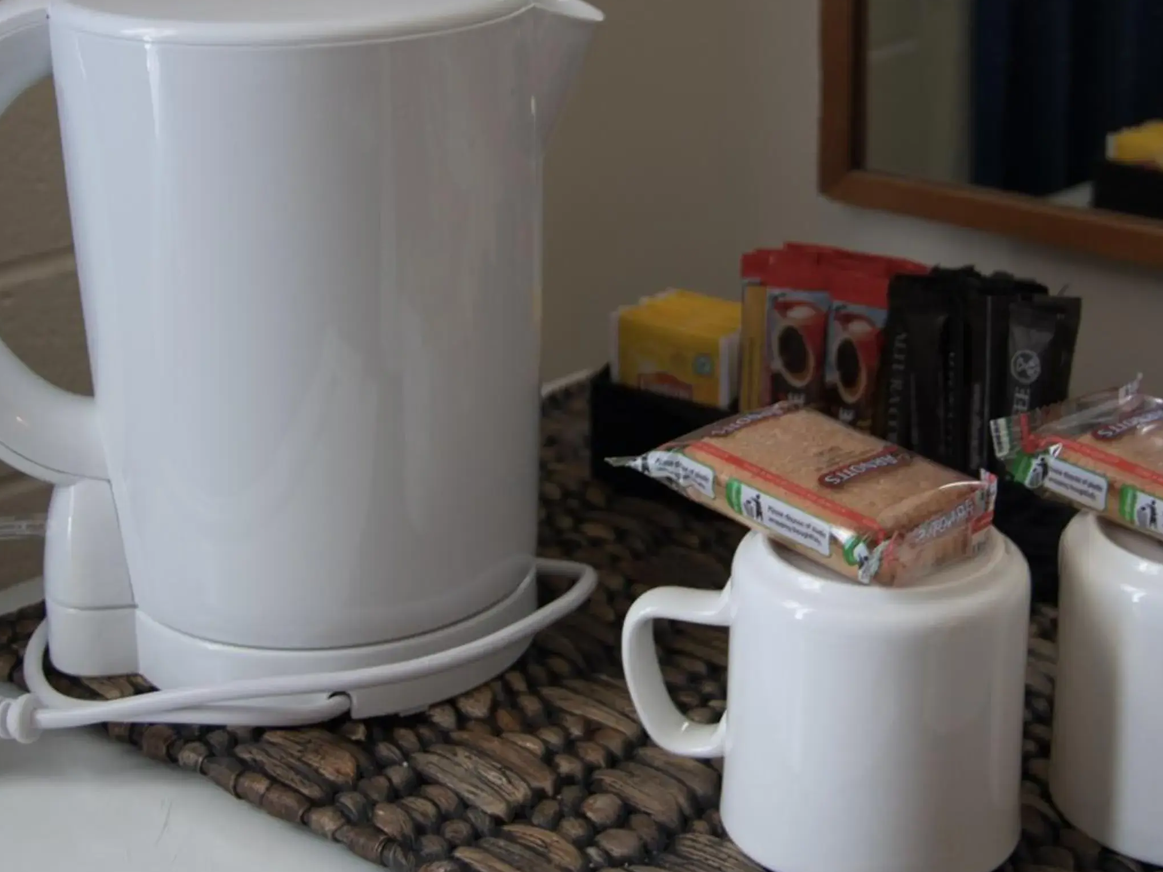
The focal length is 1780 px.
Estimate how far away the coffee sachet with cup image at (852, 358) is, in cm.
85.0
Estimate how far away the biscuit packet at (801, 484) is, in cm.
61.0
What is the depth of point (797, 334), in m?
0.863
